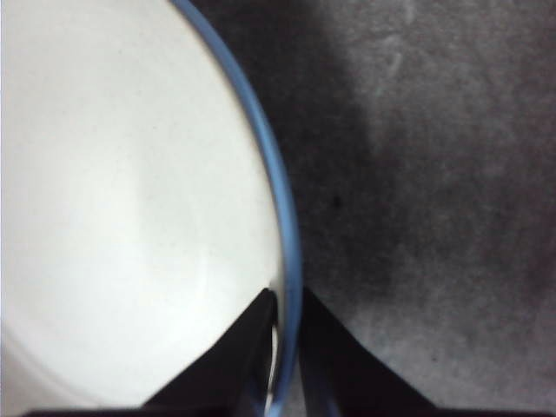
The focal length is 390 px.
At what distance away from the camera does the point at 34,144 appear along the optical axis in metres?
0.157

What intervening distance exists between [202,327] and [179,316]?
0.011 m

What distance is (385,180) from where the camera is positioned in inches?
4.50

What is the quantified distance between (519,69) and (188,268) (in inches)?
4.65

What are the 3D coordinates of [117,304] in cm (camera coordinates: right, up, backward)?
(-6.8, -4.0, -16.1)

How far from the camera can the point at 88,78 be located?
0.137 meters

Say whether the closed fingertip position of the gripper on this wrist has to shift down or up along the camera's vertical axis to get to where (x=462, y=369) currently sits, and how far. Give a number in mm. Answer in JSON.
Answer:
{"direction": "down", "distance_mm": 17}

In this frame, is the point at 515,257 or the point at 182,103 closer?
the point at 515,257

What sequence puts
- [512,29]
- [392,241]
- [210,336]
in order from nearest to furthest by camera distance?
[512,29] < [392,241] < [210,336]

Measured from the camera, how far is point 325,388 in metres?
0.079

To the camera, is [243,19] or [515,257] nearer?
[515,257]

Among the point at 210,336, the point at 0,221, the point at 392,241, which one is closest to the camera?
the point at 392,241

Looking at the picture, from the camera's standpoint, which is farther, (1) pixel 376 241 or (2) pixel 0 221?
(2) pixel 0 221

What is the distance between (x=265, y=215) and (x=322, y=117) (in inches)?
1.37

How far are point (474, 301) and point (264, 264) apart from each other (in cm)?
6.2

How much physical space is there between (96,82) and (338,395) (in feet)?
0.413

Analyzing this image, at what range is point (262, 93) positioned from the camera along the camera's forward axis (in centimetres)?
12.6

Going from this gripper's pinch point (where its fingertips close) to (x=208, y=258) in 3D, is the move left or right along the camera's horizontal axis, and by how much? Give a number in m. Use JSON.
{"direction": "left", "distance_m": 0.028}

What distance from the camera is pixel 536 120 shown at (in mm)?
97

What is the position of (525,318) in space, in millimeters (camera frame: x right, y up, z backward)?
(64, -30, -105)

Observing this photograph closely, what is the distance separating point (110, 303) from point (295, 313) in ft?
0.309

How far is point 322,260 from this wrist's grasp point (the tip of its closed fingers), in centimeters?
1.7

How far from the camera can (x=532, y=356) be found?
4.16 inches

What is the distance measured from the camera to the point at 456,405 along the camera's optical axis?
0.117 meters

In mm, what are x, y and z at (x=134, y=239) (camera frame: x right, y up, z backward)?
(-58, -12, -151)

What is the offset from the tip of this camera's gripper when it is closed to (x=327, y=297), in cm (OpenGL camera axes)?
(1.3, 0.0, -0.5)

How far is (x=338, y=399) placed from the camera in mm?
68
